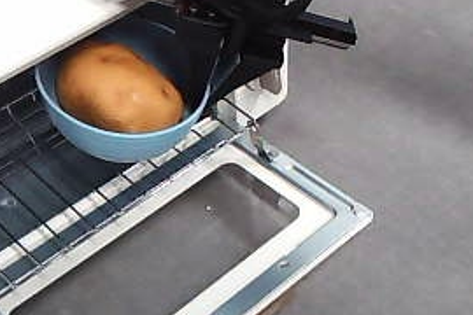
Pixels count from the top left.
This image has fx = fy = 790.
(1) If this image were split down the middle into two tiles, which tile would hold the orange-brown potato, left or right?
Solution: left
(2) If the image were rotated a full 360 degrees, which side would the orange-brown potato be on, right or left?
Solution: left
